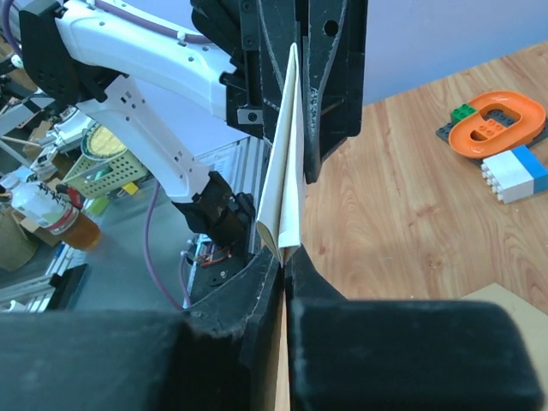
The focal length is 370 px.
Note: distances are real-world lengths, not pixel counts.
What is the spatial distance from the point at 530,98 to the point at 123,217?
886 mm

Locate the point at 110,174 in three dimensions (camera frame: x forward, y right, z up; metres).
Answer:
(0.968, -0.414, 0.080)

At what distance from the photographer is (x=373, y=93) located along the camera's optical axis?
773 millimetres

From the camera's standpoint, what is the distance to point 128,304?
2.348 feet

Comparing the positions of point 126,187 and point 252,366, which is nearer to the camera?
point 252,366

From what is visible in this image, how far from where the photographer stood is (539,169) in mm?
454

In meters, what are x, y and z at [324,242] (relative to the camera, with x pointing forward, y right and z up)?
(0.589, 0.082, -0.060)

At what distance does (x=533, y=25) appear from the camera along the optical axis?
65.3cm

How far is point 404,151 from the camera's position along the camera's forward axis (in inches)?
24.93

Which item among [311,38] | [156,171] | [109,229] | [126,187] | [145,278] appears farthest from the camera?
[126,187]

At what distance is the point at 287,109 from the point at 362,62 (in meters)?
0.129

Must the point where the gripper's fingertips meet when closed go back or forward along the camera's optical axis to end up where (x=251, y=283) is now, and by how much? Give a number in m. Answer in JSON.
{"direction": "back", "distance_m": 0.052}

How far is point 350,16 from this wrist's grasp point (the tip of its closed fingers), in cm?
14.7

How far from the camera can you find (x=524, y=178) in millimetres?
455

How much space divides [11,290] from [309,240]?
0.770m

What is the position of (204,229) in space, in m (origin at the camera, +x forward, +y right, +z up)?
(0.619, -0.114, -0.039)

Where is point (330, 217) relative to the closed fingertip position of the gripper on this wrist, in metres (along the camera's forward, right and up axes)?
(0.467, 0.092, -0.004)

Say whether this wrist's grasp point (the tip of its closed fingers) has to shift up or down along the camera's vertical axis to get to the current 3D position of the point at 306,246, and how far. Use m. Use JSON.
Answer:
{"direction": "down", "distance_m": 0.049}

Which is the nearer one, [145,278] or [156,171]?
[156,171]

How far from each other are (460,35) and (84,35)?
0.646 meters

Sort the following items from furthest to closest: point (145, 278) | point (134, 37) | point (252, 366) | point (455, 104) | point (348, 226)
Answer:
point (145, 278), point (455, 104), point (348, 226), point (134, 37), point (252, 366)

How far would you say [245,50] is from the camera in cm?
21.6

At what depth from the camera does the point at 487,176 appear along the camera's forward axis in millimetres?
501

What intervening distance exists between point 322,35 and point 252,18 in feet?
0.161

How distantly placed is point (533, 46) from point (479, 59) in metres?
0.094

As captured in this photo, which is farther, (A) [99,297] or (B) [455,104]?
(A) [99,297]

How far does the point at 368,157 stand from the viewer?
66.7cm
